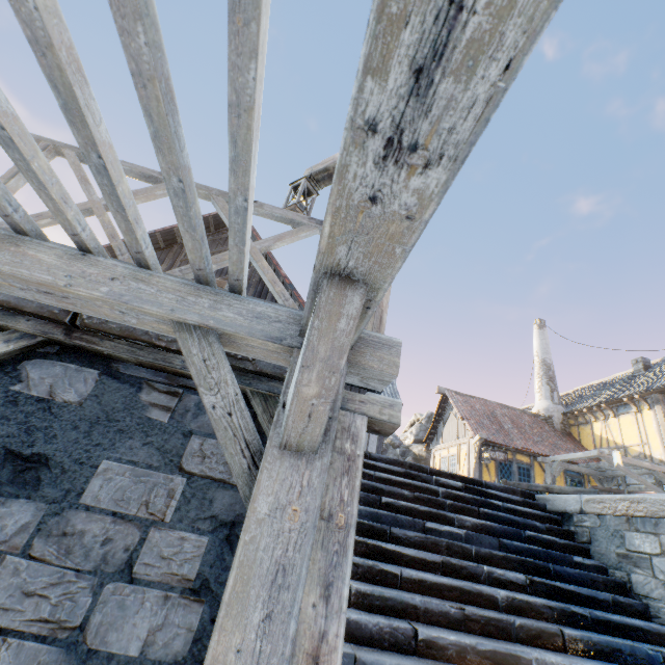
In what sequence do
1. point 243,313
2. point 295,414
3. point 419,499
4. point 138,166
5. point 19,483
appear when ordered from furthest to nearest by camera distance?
point 419,499 → point 138,166 → point 19,483 → point 243,313 → point 295,414

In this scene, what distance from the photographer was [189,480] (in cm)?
192

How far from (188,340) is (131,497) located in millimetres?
1031

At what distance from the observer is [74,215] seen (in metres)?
1.35

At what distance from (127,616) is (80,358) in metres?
1.49

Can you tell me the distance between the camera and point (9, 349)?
2049mm

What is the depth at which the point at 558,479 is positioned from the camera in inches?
577

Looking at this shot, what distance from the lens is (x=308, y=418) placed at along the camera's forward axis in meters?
1.26

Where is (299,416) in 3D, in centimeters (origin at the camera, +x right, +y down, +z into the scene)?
(-12, 32, 125)

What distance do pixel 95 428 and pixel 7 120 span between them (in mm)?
1603

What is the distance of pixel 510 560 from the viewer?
434 cm

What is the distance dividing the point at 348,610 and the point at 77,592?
2.48 metres

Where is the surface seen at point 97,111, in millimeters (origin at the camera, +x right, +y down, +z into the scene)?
(-672, -630, 949)

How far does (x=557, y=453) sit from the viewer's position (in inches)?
592

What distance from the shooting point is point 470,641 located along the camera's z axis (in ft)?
10.0

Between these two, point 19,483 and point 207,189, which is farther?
point 207,189

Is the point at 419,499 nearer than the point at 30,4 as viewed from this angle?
No

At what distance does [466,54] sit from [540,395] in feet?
71.9

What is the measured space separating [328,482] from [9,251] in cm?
193

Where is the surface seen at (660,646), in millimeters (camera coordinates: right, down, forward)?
(3715, 3562, 3768)

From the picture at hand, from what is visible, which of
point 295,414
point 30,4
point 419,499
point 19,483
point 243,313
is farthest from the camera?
point 419,499

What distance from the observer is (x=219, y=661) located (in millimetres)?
1011

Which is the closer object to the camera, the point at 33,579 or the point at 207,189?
the point at 33,579
